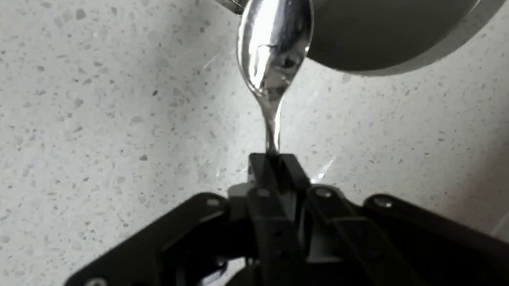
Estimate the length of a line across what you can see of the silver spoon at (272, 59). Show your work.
Physical size: about 2.9 cm
Endpoints: (236, 49), (298, 67)
Apparent size = sqrt((298 - 236)^2 + (67 - 49)^2) = 65 px
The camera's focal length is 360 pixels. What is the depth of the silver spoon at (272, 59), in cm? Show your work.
Depth = focal length * physical size / apparent size = 360 * 2.9 / 65 = 16.1 cm
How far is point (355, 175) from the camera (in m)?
0.227
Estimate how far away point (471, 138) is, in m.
0.242
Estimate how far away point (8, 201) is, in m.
0.178
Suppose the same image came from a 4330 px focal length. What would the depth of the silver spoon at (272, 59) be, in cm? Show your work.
Depth = focal length * physical size / apparent size = 4330 * 2.9 / 65 = 193.2 cm
